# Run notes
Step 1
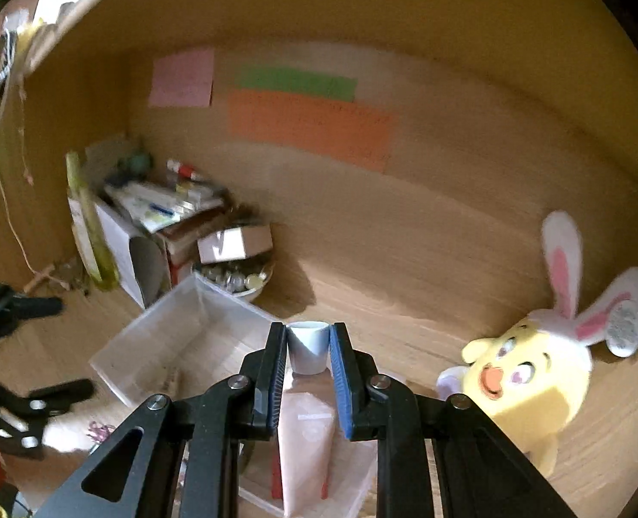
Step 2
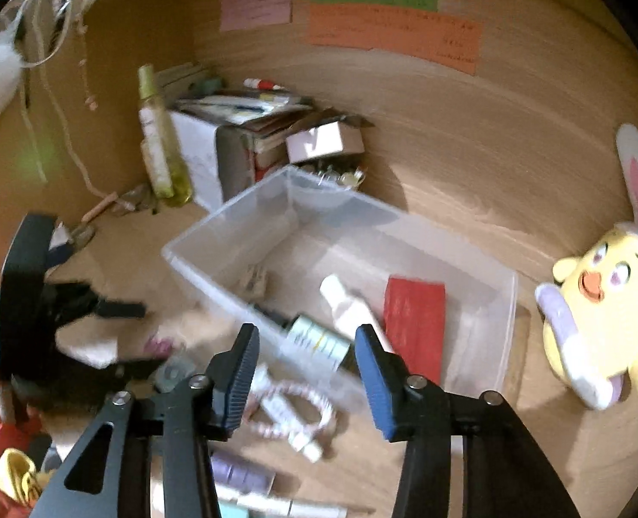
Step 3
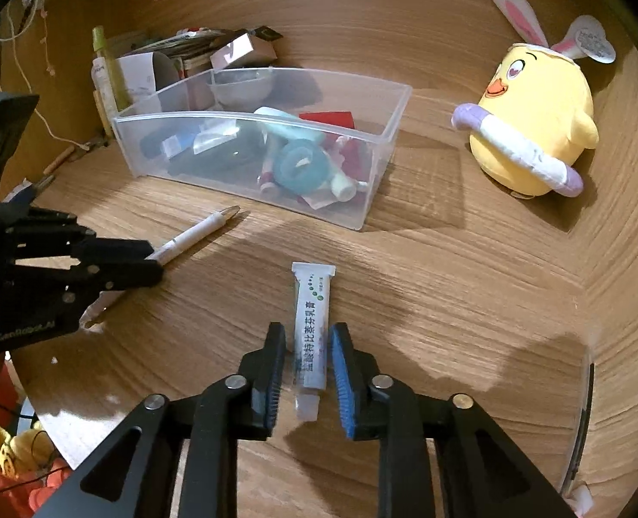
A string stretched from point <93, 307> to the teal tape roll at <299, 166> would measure 16.5 cm.
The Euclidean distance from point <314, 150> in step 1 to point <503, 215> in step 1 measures 21.4 cm.
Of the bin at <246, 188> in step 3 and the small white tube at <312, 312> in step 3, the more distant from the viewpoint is the bin.
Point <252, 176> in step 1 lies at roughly 32.5 cm from the camera.
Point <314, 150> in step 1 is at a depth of 27.6 cm.
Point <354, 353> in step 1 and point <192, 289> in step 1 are 24.6 cm apart.
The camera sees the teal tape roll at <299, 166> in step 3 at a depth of 15.8 cm.
